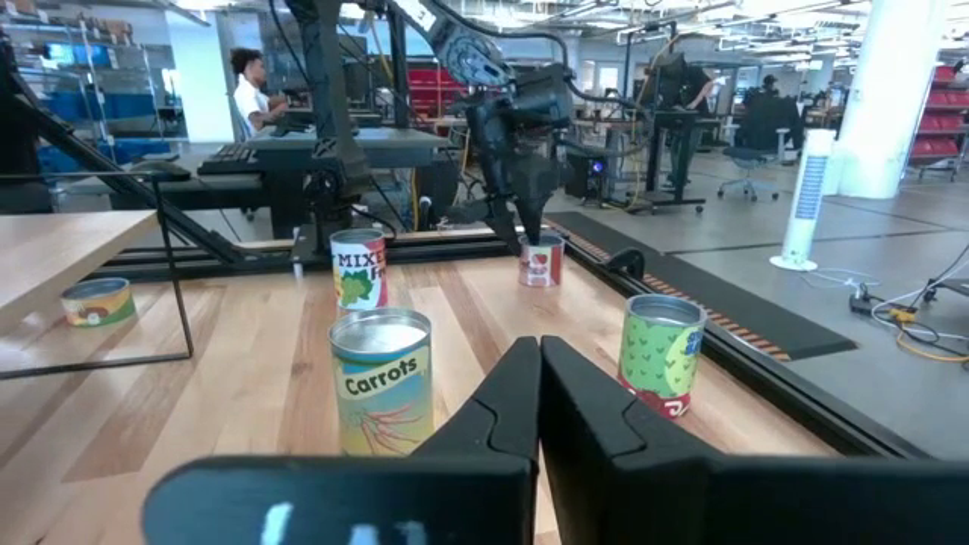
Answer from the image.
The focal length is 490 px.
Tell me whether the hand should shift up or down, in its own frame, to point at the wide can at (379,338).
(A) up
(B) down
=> (B)
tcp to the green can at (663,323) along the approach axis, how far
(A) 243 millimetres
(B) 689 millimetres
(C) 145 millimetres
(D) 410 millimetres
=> (A)
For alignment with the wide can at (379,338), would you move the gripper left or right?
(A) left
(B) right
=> (A)
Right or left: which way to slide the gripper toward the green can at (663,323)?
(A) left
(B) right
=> (B)
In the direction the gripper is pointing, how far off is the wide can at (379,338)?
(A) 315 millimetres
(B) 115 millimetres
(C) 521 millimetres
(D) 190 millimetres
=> (D)
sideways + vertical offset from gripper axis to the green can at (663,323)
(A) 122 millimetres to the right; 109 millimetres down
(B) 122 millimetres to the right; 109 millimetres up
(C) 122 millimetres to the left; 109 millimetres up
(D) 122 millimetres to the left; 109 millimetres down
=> (A)
